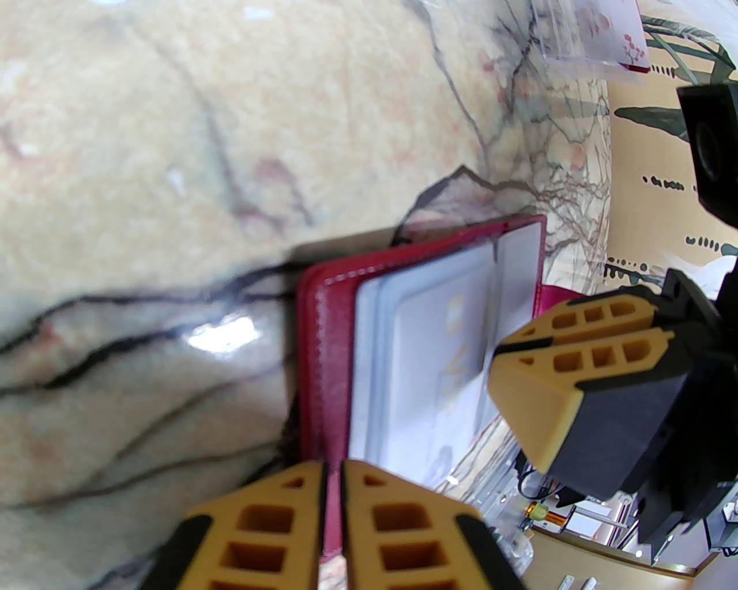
Q1. Using depth, how far is the card holder at pixel (317, 357) from the pale leaf at pixel (513, 282)?
A1. approximately 4.0 inches

Q2. Identify the one closer to the camera: the pale leaf at pixel (513, 282) or the card holder at pixel (317, 357).
A2. the card holder

Q3. Point (445, 511) — depth?
A3. approximately 2.4 inches

Q4. depth check: point (518, 204) vs point (571, 503), which is farther
A4. point (571, 503)

